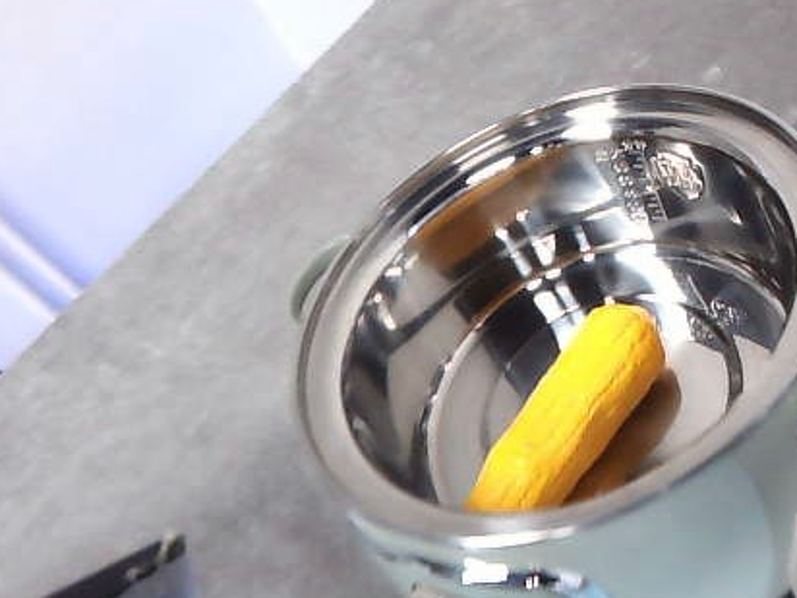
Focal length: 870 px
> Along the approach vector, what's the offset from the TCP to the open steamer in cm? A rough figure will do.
Roughly 15 cm.
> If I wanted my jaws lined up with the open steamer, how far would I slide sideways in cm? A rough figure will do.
5 cm right.
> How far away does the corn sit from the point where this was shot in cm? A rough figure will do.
Roughly 38 cm.
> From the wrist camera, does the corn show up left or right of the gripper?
Right.
